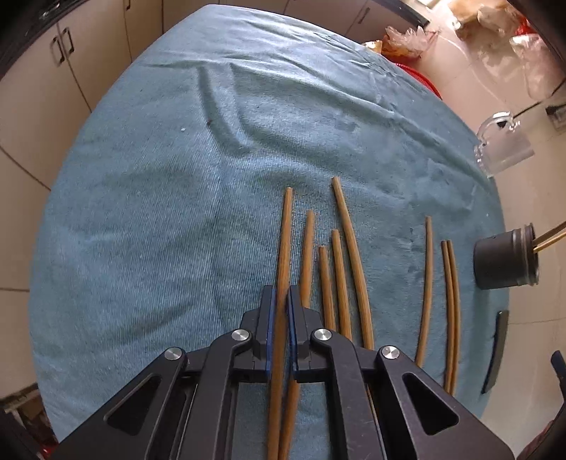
Would you say the single chopstick at pixel (427, 283) lies more than 24 centimeters from where the camera is?
Nope
Measure how much further back point (166, 142) is relative to point (115, 323). (in cm)
3.3 centimeters
please estimate depth for the blue cloth at pixel (148, 219)
(in cm)
11.5 centimeters
Less than 20 centimeters between the lens and point (362, 250)?
Yep
